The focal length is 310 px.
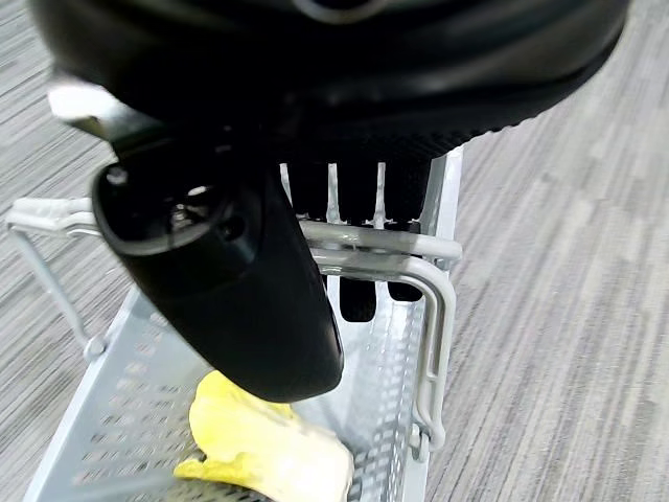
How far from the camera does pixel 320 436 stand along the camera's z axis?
1.059 ft

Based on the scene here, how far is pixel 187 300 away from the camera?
56 mm

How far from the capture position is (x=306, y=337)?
75 mm

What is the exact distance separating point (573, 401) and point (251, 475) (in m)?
0.597

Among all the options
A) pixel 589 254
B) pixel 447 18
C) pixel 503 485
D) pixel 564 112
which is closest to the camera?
pixel 447 18

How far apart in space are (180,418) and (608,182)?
1101 millimetres

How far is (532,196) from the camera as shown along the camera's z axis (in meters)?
0.820

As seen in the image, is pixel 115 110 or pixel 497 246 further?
pixel 497 246

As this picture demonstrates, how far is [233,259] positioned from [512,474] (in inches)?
26.40

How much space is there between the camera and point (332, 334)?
8.9 centimetres

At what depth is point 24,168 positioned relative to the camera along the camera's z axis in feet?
2.797

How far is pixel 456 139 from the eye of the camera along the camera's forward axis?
6.2 centimetres

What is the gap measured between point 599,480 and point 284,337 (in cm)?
73.3

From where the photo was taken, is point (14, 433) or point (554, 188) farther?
point (554, 188)

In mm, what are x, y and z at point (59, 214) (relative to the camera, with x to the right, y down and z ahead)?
(-140, -23, 160)

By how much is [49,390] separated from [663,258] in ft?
4.370

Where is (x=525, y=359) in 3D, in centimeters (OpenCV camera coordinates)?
(37.5, 19.4, 61.8)

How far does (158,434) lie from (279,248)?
1.019 feet

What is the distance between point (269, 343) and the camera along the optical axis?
2.69 inches

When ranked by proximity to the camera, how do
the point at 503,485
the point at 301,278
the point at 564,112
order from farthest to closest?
the point at 564,112 > the point at 503,485 > the point at 301,278

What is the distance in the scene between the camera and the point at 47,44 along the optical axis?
0.152ft

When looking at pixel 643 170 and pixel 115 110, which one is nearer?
pixel 115 110

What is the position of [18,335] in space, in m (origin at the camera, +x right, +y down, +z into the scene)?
(-0.632, 0.150, 0.625)
